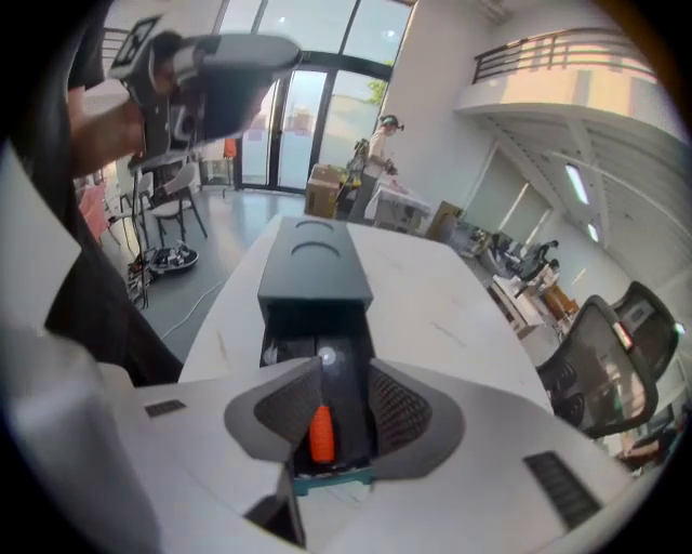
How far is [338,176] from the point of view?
262.8 centimetres

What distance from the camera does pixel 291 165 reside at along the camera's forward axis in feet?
9.133

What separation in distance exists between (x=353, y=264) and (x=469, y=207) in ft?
14.881

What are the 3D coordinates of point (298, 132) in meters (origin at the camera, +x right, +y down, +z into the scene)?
(-0.918, -2.710, 2.377)

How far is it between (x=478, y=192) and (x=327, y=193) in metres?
3.500

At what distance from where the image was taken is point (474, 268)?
143.46 inches

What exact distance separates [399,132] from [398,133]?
29 millimetres

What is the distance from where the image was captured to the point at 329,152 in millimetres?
2666

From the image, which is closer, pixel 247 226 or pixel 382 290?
pixel 382 290

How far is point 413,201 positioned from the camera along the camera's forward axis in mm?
1590

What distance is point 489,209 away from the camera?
10.856ft

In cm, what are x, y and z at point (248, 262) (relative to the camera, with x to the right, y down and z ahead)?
(-21.7, -3.4, 32.1)

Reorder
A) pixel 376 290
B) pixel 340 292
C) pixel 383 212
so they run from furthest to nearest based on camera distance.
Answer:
1. pixel 383 212
2. pixel 376 290
3. pixel 340 292

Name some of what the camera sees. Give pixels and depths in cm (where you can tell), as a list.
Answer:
- screwdriver [320,430]
- container [314,266]: 24.6 cm

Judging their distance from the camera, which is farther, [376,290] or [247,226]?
[247,226]

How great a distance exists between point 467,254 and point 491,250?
1.188 metres

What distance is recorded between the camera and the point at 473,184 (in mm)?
2788

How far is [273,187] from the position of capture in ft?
9.802
